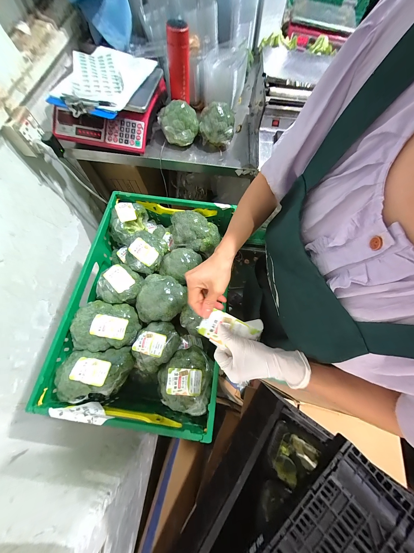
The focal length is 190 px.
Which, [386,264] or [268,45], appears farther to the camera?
[268,45]

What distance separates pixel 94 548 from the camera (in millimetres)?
318

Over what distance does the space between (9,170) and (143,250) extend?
1.379ft

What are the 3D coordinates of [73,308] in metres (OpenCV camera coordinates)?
(-0.336, 0.080, 0.469)

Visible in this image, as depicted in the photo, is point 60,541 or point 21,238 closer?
point 60,541

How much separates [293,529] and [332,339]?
1.360ft

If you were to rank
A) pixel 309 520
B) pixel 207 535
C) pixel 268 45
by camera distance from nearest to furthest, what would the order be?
pixel 309 520 < pixel 207 535 < pixel 268 45

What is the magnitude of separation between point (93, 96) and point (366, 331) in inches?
31.76

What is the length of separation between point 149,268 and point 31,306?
1.445ft

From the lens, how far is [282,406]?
0.44 metres

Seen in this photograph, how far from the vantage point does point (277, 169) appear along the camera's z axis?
29.2cm

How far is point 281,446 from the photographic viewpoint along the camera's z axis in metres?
0.53

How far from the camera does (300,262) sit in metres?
0.23

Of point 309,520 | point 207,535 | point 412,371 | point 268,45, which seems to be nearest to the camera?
point 412,371

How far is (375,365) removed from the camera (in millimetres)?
200

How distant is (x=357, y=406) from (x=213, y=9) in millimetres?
1140

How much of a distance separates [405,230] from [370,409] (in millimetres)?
243

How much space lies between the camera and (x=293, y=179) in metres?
0.29

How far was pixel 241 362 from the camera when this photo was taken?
0.929 ft

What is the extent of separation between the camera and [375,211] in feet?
0.55

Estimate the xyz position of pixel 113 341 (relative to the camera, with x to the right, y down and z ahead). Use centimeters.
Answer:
(-22.8, 16.0, 45.6)

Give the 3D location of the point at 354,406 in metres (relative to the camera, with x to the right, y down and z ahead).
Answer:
(0.203, 0.178, 0.257)

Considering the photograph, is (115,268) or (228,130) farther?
(228,130)
